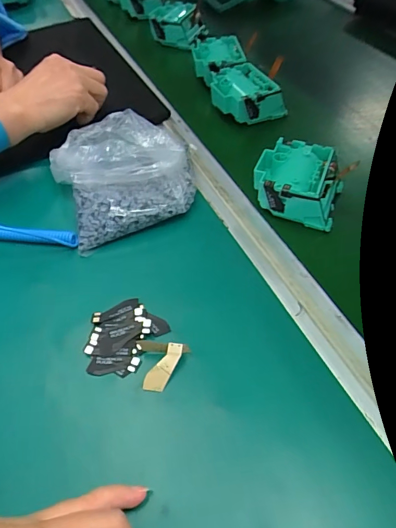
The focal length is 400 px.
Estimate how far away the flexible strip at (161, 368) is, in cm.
27.8
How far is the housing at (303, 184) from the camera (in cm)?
38.6
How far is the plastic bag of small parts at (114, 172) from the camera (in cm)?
39.1
